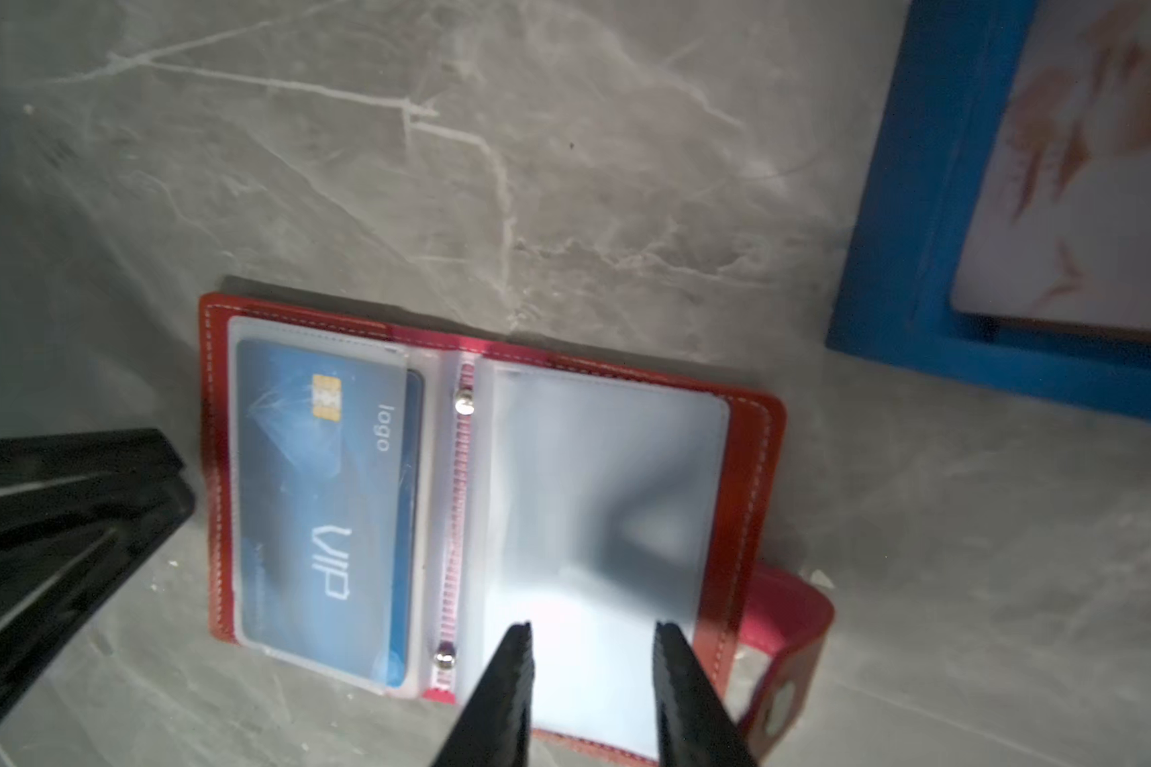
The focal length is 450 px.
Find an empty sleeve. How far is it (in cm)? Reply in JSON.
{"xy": [612, 474], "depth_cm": 11.4}
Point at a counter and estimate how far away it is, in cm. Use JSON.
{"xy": [333, 175], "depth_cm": 11.9}
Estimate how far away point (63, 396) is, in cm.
14.9
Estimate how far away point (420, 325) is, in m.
0.122
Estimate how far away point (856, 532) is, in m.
0.110
